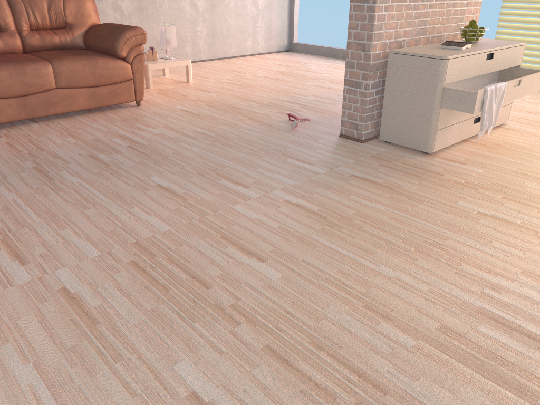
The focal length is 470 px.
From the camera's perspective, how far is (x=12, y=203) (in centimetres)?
231

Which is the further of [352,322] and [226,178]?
[226,178]

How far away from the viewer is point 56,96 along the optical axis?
11.8 ft

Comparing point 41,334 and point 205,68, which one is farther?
point 205,68

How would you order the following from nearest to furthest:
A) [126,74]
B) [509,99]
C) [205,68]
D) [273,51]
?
1. [509,99]
2. [126,74]
3. [205,68]
4. [273,51]

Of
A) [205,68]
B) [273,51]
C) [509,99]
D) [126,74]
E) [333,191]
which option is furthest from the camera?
[273,51]

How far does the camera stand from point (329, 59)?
668 cm

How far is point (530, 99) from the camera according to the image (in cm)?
446

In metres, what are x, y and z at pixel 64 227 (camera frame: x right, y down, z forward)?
(-0.92, 0.11, 2.09)

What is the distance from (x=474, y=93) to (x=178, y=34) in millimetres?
4364

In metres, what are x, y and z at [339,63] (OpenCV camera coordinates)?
(0.95, -1.91, 6.39)

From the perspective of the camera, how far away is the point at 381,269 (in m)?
1.81

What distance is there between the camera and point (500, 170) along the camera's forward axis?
9.10 feet

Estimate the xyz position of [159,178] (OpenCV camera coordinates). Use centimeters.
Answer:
(-62, -13, 262)

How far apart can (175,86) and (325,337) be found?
13.0ft

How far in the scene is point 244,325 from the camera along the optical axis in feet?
4.95

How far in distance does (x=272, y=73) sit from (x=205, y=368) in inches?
188

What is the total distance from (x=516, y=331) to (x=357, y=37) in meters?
2.13

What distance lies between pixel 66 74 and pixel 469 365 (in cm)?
340

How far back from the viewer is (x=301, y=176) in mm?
2664

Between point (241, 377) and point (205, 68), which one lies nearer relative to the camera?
point (241, 377)

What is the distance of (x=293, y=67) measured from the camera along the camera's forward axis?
6042 millimetres

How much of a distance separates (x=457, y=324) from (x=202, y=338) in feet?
2.71
